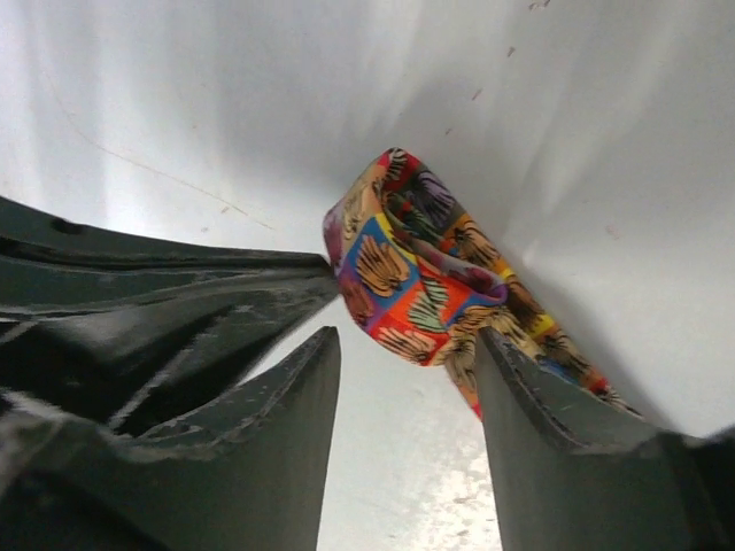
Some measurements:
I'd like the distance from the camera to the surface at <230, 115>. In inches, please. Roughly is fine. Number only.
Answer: 8
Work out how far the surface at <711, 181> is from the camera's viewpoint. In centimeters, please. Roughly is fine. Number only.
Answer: 12
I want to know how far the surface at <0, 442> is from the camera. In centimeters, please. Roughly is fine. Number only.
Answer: 4
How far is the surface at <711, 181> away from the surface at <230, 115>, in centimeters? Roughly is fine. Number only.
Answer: 17
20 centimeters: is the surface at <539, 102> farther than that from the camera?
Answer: no
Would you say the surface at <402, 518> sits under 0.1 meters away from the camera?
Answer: no
